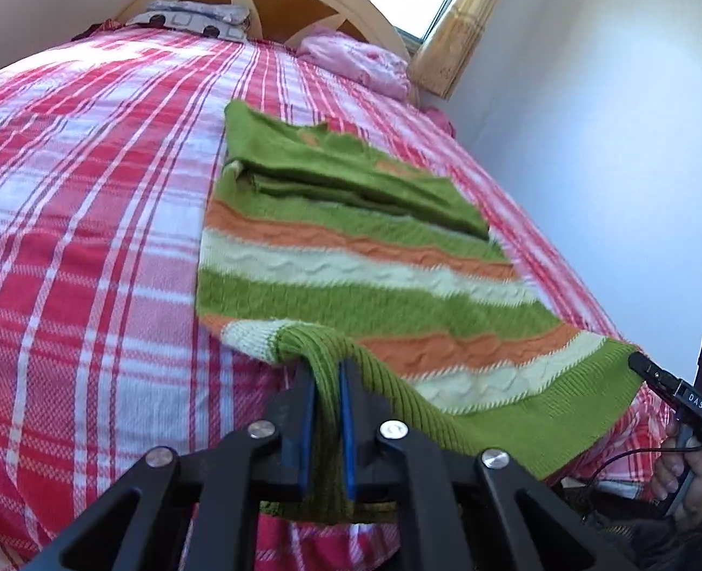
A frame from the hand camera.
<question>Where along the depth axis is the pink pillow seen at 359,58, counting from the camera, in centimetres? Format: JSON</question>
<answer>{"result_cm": 130.0}</answer>
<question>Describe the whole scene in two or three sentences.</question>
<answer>A green knit garment with orange and cream stripes is spread on a bed with a red and white plaid cover, and dark gripper jaws are at its near edge. Another dark gripper, with a hand beside it, is at the garment's right corner. Pillows and a curved headboard are at the far end of the bed, near a window with a tan curtain.</answer>
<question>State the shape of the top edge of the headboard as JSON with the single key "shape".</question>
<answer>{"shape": "curved"}</answer>
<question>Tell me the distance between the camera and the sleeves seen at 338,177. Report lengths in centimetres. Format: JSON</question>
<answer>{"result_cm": 34.8}</answer>
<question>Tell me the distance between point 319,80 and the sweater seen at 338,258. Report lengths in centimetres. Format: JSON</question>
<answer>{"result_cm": 96.1}</answer>
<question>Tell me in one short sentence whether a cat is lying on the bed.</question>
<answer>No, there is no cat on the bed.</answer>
